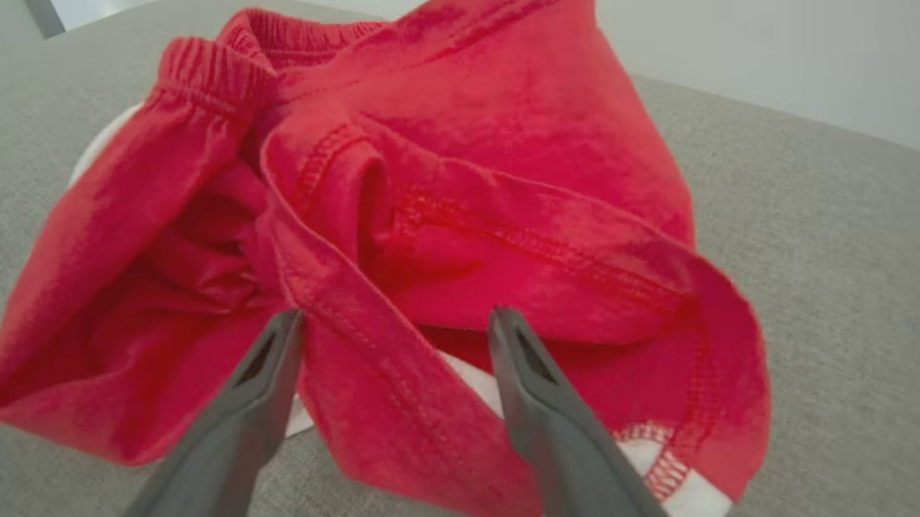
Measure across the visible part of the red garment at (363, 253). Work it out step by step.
Real span ≈ 18.4 cm
Opposite edges: (10, 296), (690, 215)
Apparent span = √((690 − 10)² + (296 − 215)²) = 685 px
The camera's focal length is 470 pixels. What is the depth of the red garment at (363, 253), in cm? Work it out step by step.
Depth = focal length × real span ÷ apparent span = 470 × 18.4 ÷ 685 = 12.6 cm
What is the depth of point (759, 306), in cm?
15.5
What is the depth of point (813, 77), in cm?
37.5
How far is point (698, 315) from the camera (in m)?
0.12
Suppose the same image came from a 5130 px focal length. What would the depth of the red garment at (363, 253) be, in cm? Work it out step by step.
Depth = focal length × real span ÷ apparent span = 5130 × 18.4 ÷ 685 = 137.8 cm
